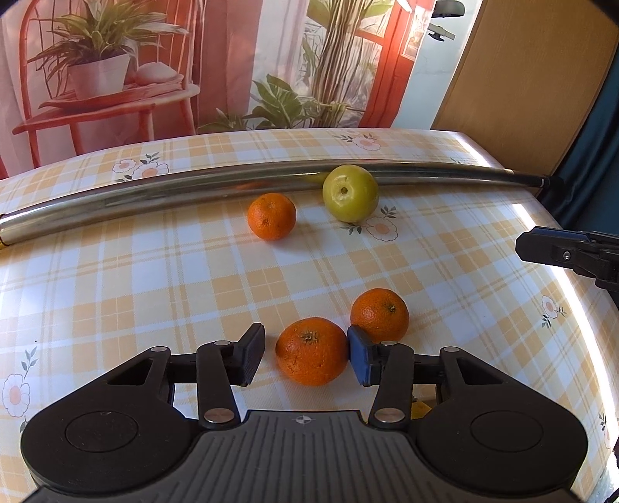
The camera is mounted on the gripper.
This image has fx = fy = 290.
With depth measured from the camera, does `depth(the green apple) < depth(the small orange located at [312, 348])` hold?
no
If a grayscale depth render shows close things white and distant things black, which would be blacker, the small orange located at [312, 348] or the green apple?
the green apple
